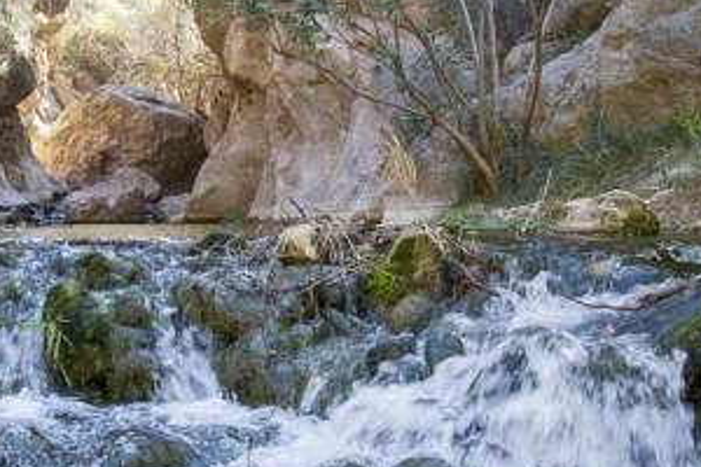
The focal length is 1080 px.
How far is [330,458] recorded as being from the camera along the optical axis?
5.64 meters

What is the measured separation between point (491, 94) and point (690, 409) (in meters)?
9.15

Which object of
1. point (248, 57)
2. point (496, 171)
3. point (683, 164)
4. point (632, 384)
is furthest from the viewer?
point (248, 57)

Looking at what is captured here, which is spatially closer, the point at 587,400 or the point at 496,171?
the point at 587,400

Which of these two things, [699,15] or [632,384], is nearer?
[632,384]

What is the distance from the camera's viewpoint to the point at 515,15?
17.4 metres

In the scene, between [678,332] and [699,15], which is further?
[699,15]

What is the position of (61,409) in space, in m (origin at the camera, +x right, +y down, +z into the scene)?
(-1.79, 1.10, 6.51)

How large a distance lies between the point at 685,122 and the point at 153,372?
787 centimetres

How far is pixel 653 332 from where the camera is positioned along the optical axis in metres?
6.46

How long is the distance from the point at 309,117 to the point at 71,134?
13.0m

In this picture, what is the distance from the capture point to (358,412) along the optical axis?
6256 millimetres

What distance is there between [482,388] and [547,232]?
4.10 meters

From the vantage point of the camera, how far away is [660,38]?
46.2 ft

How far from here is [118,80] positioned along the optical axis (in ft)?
134

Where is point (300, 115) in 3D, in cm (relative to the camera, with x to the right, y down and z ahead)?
(-99, -223, 2090)

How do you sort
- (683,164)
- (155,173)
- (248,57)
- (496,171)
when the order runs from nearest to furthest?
(683,164) < (496,171) < (248,57) < (155,173)

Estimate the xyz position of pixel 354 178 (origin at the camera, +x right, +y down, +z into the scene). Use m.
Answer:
(0.02, -0.89, 18.09)

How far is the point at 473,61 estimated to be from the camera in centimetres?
1573

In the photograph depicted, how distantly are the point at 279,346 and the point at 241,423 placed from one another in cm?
85

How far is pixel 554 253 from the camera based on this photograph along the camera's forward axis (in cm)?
819

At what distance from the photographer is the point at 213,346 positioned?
727cm

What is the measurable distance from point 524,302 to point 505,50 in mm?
10155
